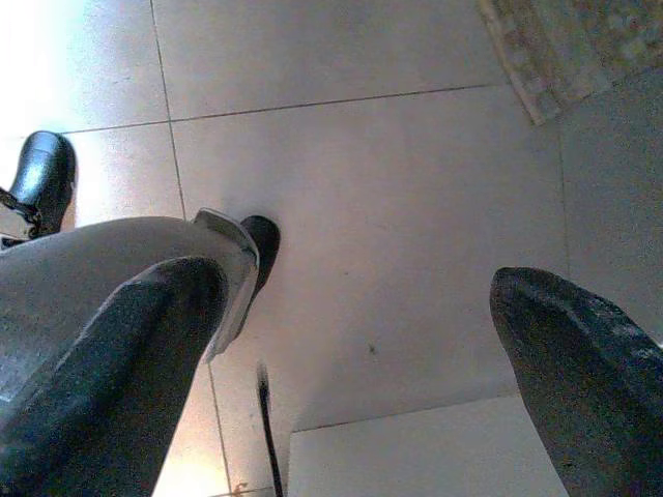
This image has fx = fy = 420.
The distance between the camera and the tiled floor seen at (x=363, y=186) comes out to 62.3 cm.
In the real scene, point (x=410, y=35) and the tiled floor seen at (x=363, y=186) are separated by 22.5 cm, point to point.
Seen from the camera, point (x=244, y=183) lies at a depth of 60.7 cm.
The straight-line distance between point (x=444, y=187) and point (x=284, y=214) is 24.4 cm.
Point (x=433, y=108) appears at a camera distance of 61.5 cm.
